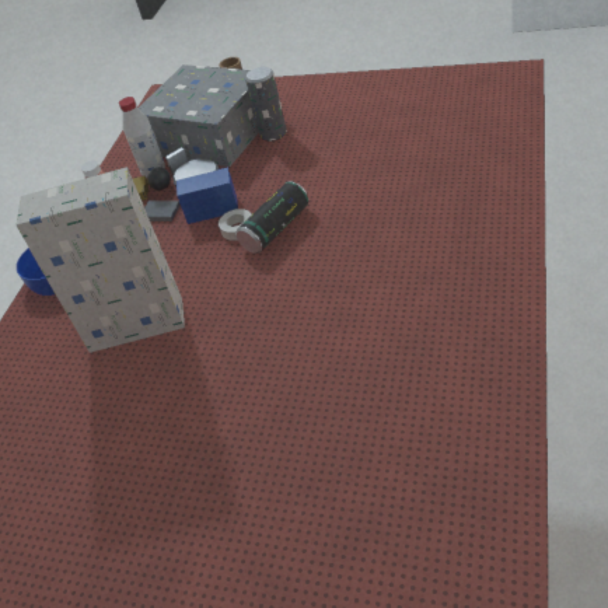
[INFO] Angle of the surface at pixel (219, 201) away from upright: 0°
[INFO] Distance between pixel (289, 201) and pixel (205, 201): 15.3 centimeters
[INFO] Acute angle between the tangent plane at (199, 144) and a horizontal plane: 90°
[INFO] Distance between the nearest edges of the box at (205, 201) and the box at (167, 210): 1.6 centimeters
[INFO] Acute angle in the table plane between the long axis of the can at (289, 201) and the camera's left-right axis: 53°
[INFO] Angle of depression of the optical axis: 45°
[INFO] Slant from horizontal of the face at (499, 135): 0°
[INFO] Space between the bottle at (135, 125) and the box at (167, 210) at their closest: 8.7 centimeters
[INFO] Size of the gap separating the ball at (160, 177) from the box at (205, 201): 7.1 centimeters
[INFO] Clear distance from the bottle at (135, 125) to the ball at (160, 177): 2.4 centimeters
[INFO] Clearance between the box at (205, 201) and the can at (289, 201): 6.3 centimeters
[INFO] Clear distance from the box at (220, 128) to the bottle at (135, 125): 1.6 centimeters
